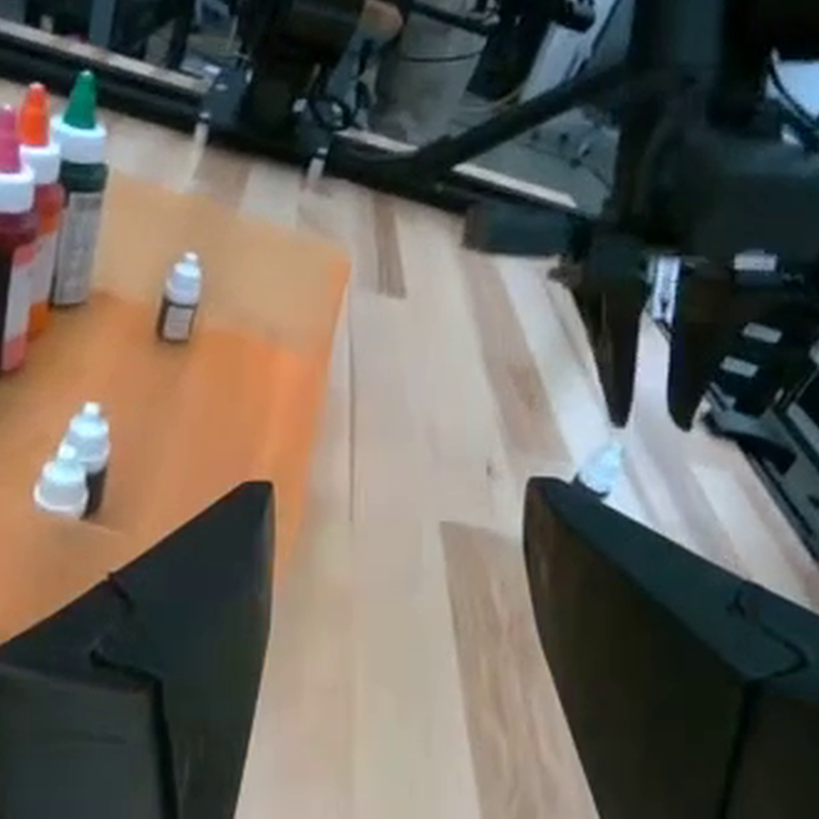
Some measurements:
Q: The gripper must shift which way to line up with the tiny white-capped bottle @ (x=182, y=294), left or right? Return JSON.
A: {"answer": "left"}
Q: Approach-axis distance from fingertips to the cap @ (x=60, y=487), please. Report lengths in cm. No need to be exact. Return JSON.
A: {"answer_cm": 15}
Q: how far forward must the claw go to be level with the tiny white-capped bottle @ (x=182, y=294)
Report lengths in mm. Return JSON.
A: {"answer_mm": 321}
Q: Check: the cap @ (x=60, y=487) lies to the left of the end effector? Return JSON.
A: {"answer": true}
